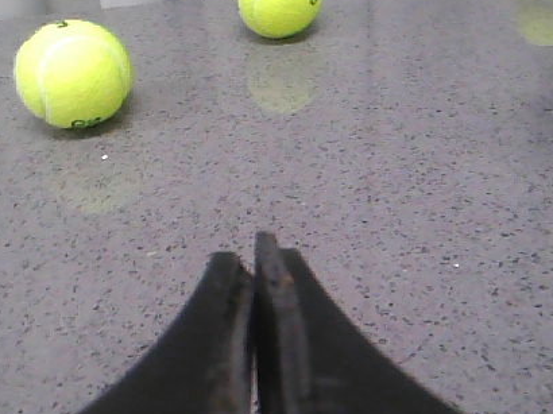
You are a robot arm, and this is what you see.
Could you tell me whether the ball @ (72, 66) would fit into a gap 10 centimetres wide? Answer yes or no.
Yes
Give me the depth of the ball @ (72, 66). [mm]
397
